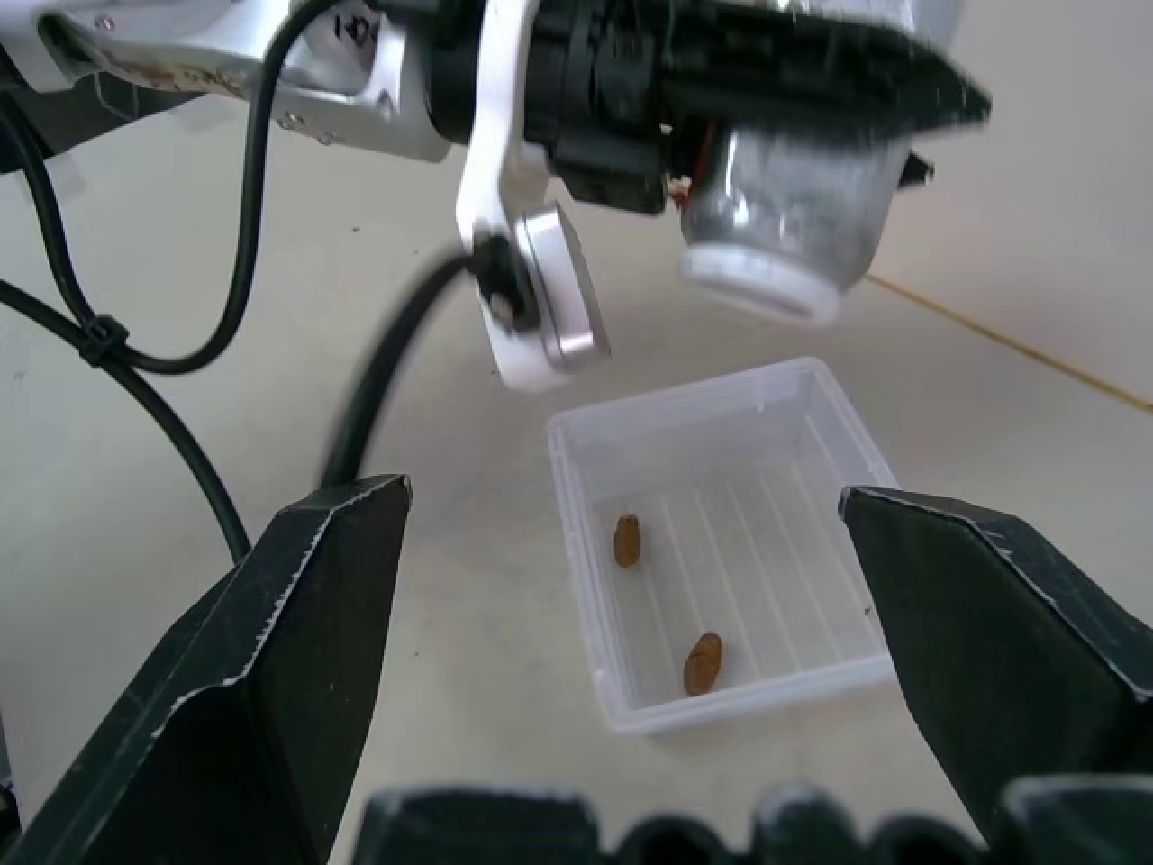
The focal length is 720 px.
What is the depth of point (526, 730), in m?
0.218
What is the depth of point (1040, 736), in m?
0.066
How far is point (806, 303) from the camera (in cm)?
16.3
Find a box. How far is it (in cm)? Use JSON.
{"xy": [734, 467], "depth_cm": 27.5}
